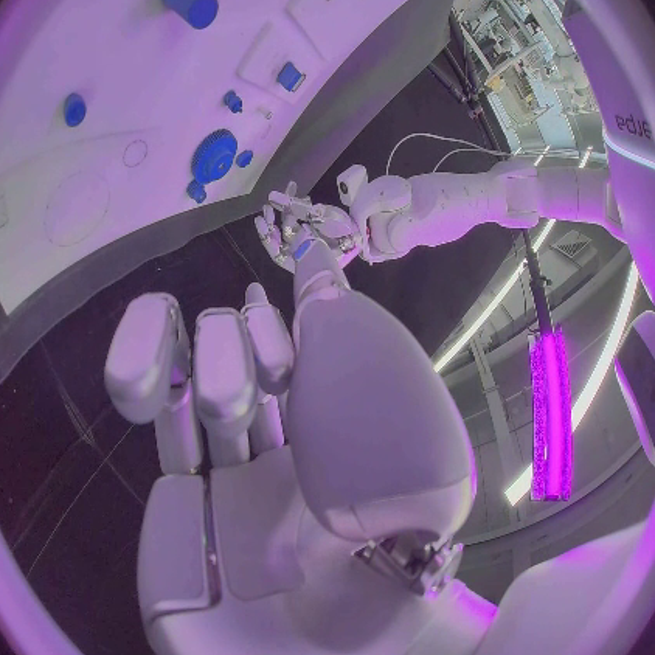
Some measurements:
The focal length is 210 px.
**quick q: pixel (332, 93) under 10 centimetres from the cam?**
No.

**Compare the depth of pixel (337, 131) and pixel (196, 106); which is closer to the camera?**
Pixel (196, 106).

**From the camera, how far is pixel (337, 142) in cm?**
Approx. 52.5 centimetres.

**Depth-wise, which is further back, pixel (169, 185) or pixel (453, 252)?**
Pixel (453, 252).

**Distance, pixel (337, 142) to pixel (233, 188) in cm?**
Approx. 38.2 centimetres.

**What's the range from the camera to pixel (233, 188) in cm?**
Approx. 30.8 centimetres.

